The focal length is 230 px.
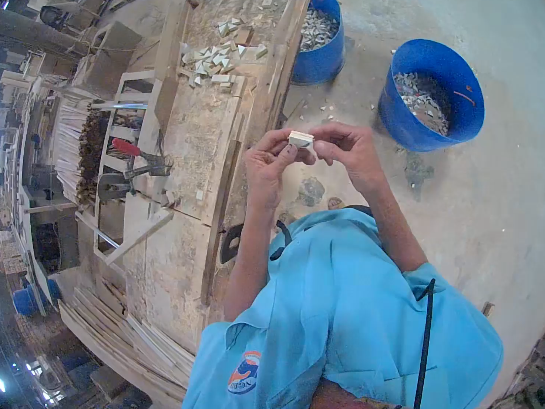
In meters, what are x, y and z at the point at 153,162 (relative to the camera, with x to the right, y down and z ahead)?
(-0.400, -0.134, 0.677)

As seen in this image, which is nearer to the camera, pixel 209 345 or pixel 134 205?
pixel 209 345

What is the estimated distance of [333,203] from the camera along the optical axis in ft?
4.732

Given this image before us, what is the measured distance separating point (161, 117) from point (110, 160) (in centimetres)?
76.9

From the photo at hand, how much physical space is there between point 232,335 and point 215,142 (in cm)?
56.5

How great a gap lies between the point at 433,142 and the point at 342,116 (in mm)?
681

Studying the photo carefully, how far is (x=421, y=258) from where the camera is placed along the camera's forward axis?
1.186ft

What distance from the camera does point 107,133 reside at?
1.108m

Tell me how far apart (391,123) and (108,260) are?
73.71 inches

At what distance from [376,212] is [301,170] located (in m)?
1.246

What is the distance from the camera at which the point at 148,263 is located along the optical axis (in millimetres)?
835

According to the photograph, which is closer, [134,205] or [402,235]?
[402,235]

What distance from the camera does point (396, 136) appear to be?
1.316m

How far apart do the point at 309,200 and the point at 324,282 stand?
119.0 centimetres

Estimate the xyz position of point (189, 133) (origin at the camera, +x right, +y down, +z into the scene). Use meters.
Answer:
(-0.283, -0.237, 0.711)

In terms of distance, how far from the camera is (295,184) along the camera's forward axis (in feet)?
5.031

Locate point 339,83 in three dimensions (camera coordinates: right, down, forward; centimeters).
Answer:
(47.4, -86.0, 140.6)

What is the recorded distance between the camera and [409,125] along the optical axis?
4.129ft

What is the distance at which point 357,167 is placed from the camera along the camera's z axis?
30.2 centimetres

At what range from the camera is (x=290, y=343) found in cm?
22.7
